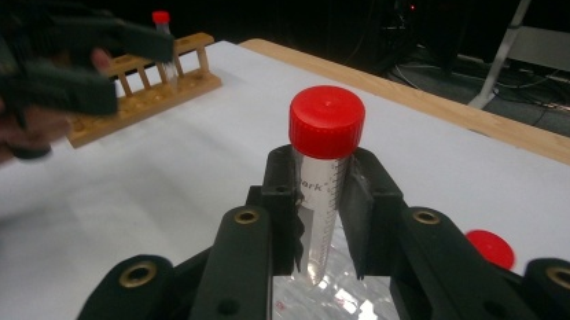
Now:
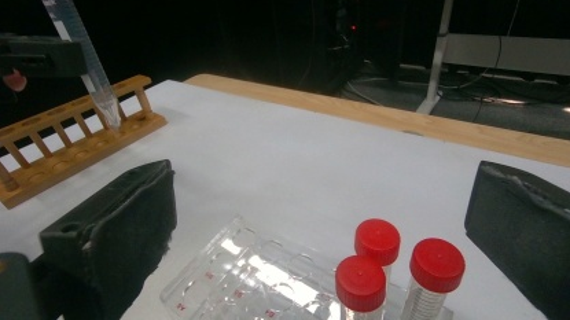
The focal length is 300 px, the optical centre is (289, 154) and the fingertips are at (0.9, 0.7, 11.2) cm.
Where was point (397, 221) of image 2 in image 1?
[461, 224]
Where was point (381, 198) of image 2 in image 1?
[444, 197]
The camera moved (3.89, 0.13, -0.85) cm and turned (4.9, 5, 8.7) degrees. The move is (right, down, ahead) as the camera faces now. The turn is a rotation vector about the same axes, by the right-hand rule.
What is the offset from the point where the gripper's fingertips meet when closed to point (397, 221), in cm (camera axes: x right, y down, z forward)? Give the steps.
Same point in image 1: (461, 224)
Lens distortion: small
Corrected for the turn = (461, 224) rotated by (-4.9, -5, -8.7) degrees = (441, 223)
Shift in x = 441 - 397 = 44 px
Pixels from centre = 441 - 289 = 152 px
Depth = (focal length * move right - pixels from centre * move ahead) / shift = (300 * 3.89 - 152 * (-0.85)) / 44 = (1167 - (-129.2)) / 44 = 1296.2 / 44 = 29.5 cm
Right of the camera = (x - centre x) * depth / focal length = (397 - 289) * 29.5 / 300 = 10.6 cm
Down from the camera = (y - centre y) * depth / focal length = (221 - 154) * 29.5 / 300 = 6.6 cm
Offset = (right, down, depth) - fingertips = (10.6, 6.6, 29.5) - (0.9, 0.7, 11.2) = (9.7, 5.9, 18.3) cm
Between the fingers? no
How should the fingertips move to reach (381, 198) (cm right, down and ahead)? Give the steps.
Same point in image 1: (444, 197)
Lens distortion: small
Corrected for the turn = (444, 197) rotated by (-4.9, -5, -8.7) degrees = (420, 200)
Shift in x = 420 - 381 = 39 px
Pixels from centre = 420 - 289 = 131 px
Depth = (focal length * move right - pixels from centre * move ahead) / shift = (300 * 3.89 - 131 * (-0.85)) / 39 = (1167 - (-111.35)) / 39 = 1278.35 / 39 = 32.8 cm
Right of the camera = (x - centre x) * depth / focal length = (381 - 289) * 32.8 / 300 = 10.1 cm
Down from the camera = (y - centre y) * depth / focal length = (198 - 154) * 32.8 / 300 = 4.8 cm
Offset = (right, down, depth) - fingertips = (10.1, 4.8, 32.8) - (0.9, 0.7, 11.2) = (9.2, 4.1, 21.6) cm
Between the fingers? no
